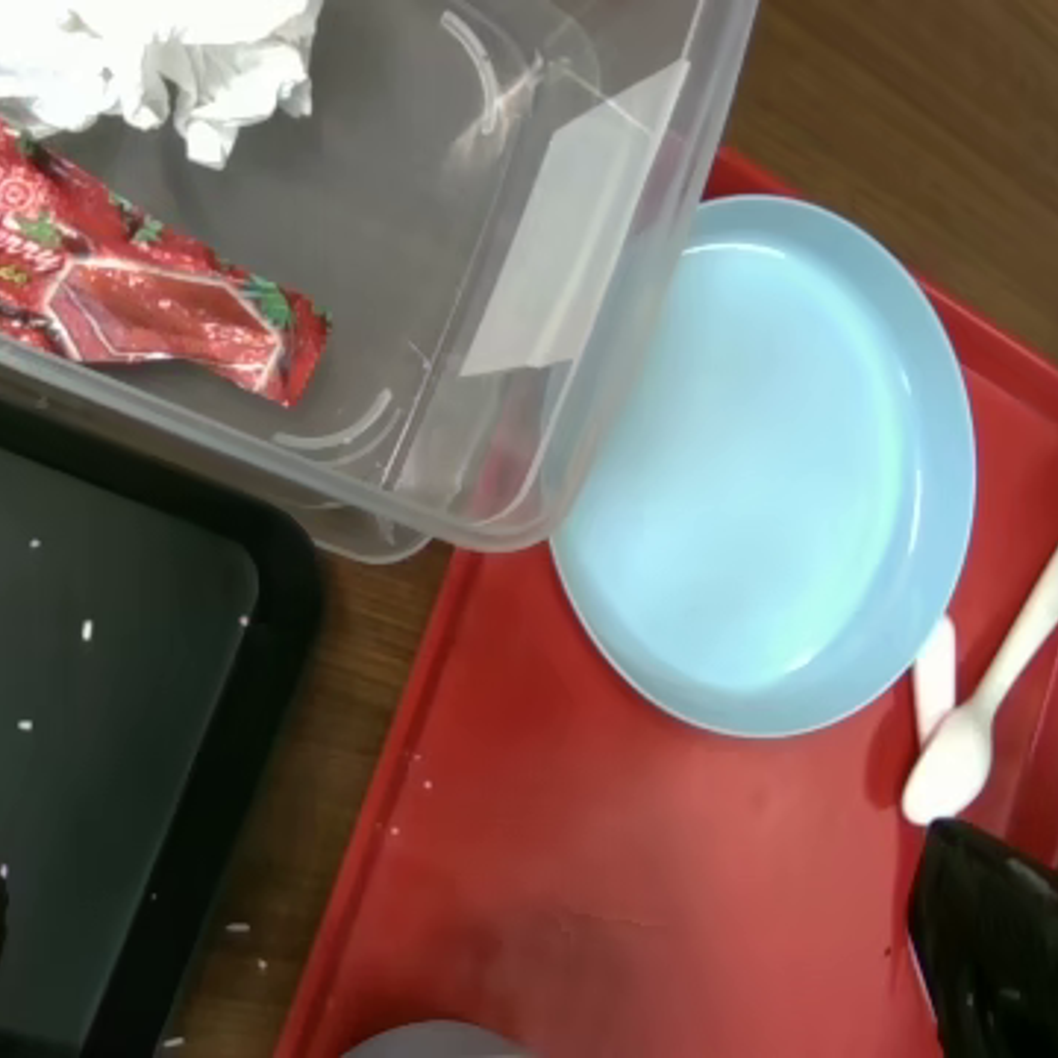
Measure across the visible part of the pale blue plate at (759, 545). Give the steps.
Physical span ≈ 18.1 cm
Edges: (685, 721), (889, 255)
Span in pixels = √((889 - 685)² + (721 - 255)²) = 509 px
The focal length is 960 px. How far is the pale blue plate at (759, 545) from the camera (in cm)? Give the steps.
Distance from the camera = focal length · physical span / span in pixels = 960 · 18.1 / 509 = 34.1 cm
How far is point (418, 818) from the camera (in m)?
0.298
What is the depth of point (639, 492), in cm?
32.4
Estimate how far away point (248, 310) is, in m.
0.258
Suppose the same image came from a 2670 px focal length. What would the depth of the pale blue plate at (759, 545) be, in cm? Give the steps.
Distance from the camera = focal length · physical span / span in pixels = 2670 · 18.1 / 509 = 94.9 cm
